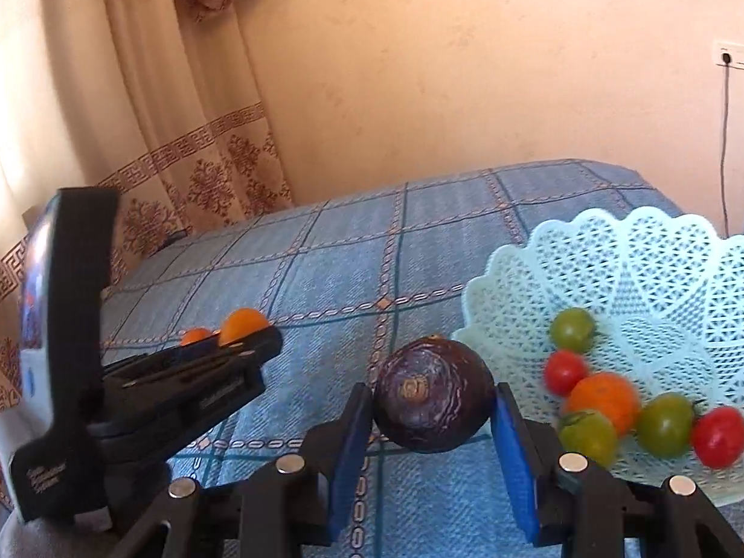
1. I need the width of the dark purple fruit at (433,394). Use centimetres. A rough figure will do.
4 centimeters
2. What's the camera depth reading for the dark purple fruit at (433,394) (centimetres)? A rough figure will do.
11 centimeters
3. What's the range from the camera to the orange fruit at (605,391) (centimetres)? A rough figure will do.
16 centimeters
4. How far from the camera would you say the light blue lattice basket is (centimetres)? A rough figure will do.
21 centimeters
